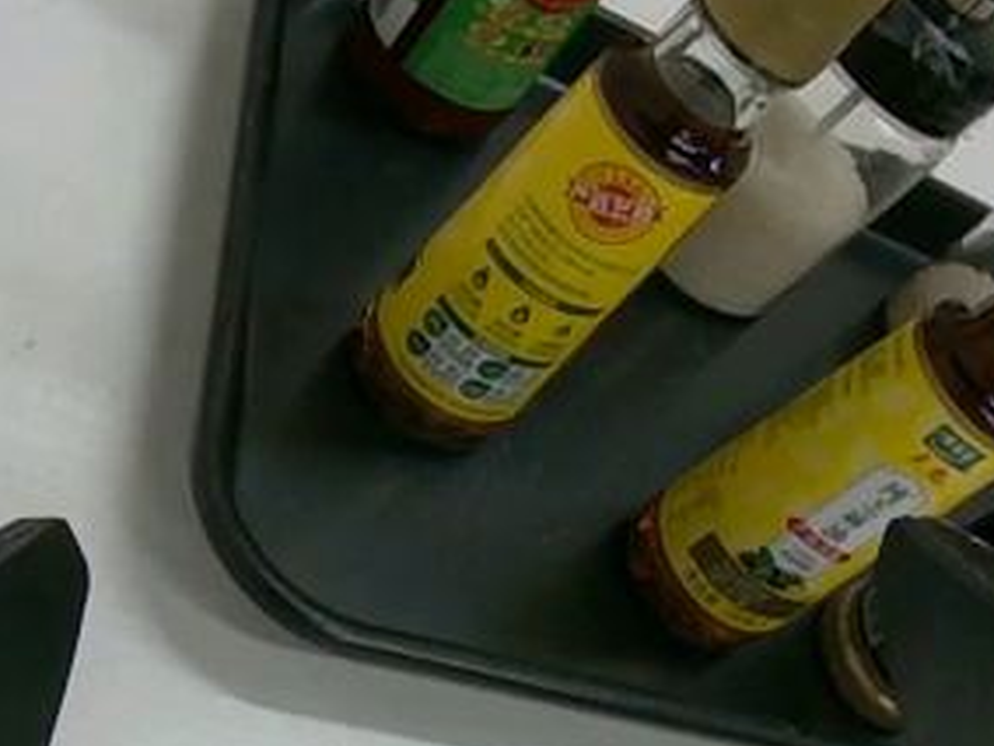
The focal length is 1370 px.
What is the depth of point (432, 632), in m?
0.301
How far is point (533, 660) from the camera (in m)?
0.313
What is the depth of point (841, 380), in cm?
29.9
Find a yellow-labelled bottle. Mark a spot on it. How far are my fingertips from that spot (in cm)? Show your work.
Where the fingertips would meet: at (473, 550), depth ≈ 14.9 cm
Yellow-labelled bottle: at (638, 148), depth ≈ 26.0 cm
Forward = object depth - fingertip depth = 26.0 - 14.9 = 11.1 cm
Right of the fingertips ≈ 2.8 cm
Down from the fingertips ≈ -6.4 cm
Straight-line distance = √(forward² + right² + down²) = √(11.1² + 2.8² + (-6.4)²) = 13.1 cm
